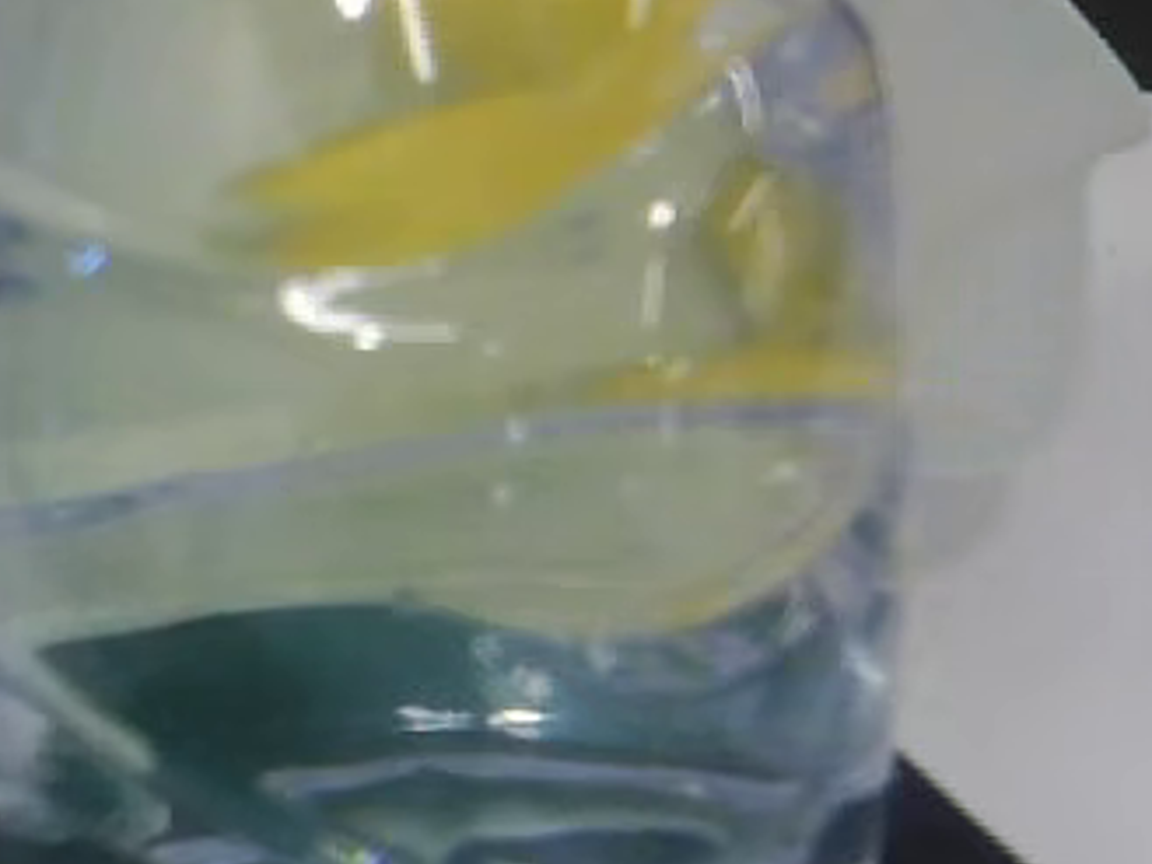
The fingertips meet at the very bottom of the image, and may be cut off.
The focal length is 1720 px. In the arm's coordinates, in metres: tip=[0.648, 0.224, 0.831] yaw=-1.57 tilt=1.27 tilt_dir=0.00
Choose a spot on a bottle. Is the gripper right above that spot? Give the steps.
Bottle: pixel (404, 365)
Where the gripper would land: below the image
Offset right in the image ~ -0.002 m
Offset up in the image ~ 0.140 m
Image right, in the arm's axes = (cos(yaw), sin(yaw)) = (cos(-1.57), sin(-1.57)) = (0.001, -1.000)
Image up, in the arm's axes = (-sin(yaw), cos(yaw)) = (1.000, 0.001)
Move = offset right * image right + offset up * image up = -0.002 * (0.001, -1.000) + 0.140 * (1.000, 0.001) = (0.140, 0.002) m
Goal = tip + move = (0.648, 0.224) + (0.140, 0.002) = (0.788, 0.226) m
Distance to move = sqrt(0.140**2 + 0.002**2) = 0.140 m
Lined up (within 0.02 m)? 0.140 >= 0.02, so no
